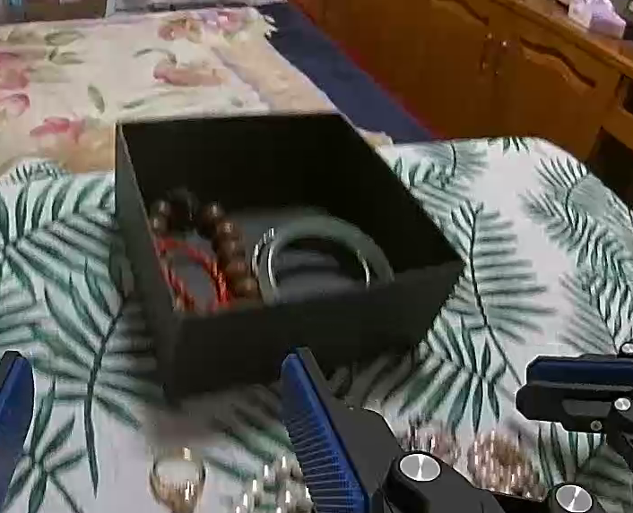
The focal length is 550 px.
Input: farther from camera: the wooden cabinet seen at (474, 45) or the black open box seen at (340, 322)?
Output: The wooden cabinet
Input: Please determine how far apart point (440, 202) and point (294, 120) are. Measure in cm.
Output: About 13cm
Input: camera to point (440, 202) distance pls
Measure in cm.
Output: About 37cm
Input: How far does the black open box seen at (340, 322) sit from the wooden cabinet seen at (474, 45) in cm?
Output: About 151cm
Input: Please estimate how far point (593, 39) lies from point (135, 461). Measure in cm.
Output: About 142cm
